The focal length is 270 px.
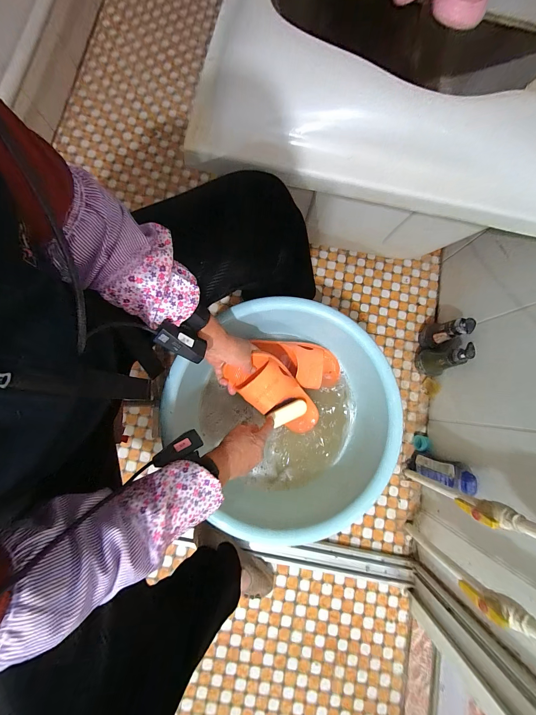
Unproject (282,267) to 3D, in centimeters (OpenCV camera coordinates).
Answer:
(2.8, -16.6, 50.5)

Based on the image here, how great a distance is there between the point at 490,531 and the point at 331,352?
0.473 metres

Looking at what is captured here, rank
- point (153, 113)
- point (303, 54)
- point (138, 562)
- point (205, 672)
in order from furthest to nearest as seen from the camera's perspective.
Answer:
point (153, 113)
point (205, 672)
point (303, 54)
point (138, 562)

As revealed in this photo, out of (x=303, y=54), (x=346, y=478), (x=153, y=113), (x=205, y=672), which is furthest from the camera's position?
(x=153, y=113)

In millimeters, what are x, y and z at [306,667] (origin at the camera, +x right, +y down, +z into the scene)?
(95, 767, 676)

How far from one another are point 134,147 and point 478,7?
911 mm

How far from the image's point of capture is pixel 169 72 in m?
0.940

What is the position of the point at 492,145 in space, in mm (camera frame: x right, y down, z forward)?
(318, -300, 387)

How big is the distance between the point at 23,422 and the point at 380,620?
3.073 ft

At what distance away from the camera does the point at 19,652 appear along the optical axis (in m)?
0.199

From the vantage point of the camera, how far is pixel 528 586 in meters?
0.454

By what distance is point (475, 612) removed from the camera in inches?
20.70

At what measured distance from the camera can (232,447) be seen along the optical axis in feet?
1.440

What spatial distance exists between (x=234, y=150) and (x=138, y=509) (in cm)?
51.4

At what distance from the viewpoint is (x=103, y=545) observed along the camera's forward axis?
265mm

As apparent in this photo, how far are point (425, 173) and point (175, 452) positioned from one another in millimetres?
561

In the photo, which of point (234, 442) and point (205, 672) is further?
point (205, 672)

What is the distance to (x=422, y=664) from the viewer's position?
685mm

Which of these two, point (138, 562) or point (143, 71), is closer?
point (138, 562)

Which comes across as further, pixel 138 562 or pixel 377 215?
pixel 377 215

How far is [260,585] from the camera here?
2.149ft

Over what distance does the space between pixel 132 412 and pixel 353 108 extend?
0.801 meters

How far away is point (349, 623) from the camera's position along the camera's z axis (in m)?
0.698
